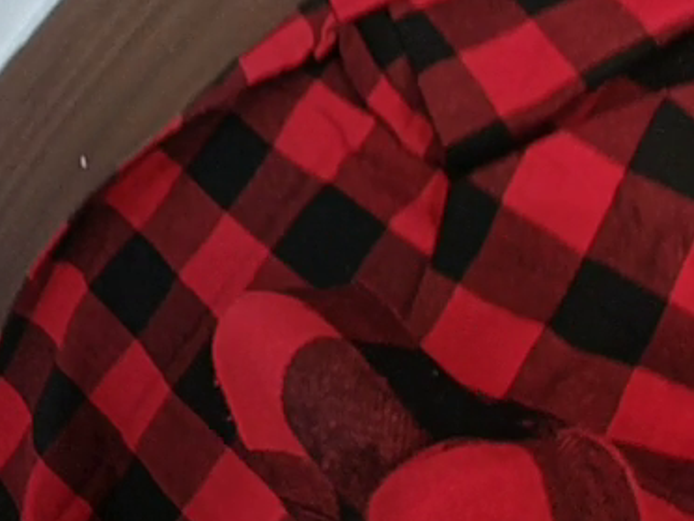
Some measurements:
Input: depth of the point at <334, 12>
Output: 29.0 centimetres
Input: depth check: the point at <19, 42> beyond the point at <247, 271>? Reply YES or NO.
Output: YES
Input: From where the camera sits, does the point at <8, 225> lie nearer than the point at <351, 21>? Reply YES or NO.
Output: NO
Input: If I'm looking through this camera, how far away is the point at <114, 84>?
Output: 35.1 centimetres
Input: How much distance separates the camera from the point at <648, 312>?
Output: 21.6 centimetres
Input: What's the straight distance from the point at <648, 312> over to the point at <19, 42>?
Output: 43.6 centimetres
